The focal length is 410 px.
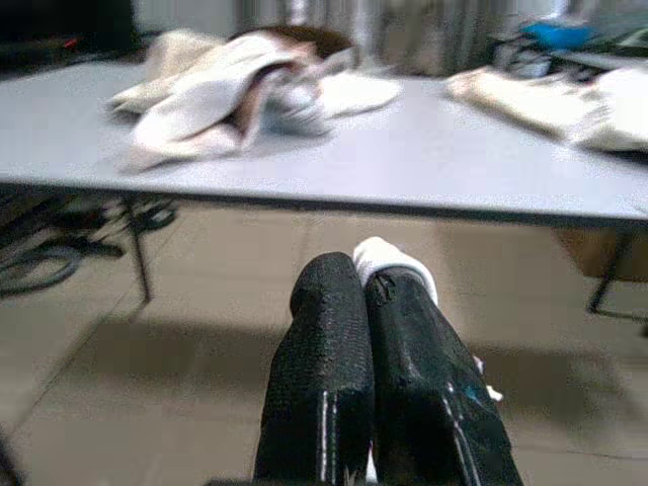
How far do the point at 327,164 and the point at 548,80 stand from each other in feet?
1.840

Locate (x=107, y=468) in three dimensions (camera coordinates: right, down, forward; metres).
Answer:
(-0.463, 0.474, 0.875)

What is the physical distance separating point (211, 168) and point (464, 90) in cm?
54.3

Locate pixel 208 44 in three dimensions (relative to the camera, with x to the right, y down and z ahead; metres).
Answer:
(-0.208, -0.357, 0.724)

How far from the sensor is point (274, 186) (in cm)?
42.7

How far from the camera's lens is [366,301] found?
8.2 centimetres

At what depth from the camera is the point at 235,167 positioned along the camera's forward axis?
468 millimetres

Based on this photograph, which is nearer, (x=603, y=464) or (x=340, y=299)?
(x=340, y=299)

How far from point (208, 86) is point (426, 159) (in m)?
0.278

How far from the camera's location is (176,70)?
68.5cm

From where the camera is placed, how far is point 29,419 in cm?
96.3

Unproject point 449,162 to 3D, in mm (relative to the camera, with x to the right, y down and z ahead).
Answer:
(149, -100, 497)

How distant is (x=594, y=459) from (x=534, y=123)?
2.556 feet

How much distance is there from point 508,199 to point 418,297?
0.381 m

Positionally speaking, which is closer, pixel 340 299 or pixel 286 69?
pixel 340 299

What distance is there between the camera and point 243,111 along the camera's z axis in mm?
499

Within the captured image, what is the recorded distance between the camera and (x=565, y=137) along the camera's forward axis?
568 mm

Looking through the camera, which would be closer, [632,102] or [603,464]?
[632,102]

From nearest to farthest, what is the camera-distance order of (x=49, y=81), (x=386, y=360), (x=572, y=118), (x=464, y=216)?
(x=386, y=360), (x=464, y=216), (x=572, y=118), (x=49, y=81)

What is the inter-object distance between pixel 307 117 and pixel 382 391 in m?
0.515

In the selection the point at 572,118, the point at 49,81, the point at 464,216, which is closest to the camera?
the point at 464,216

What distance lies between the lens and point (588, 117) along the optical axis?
1.831ft

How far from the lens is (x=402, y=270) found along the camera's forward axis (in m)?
0.086
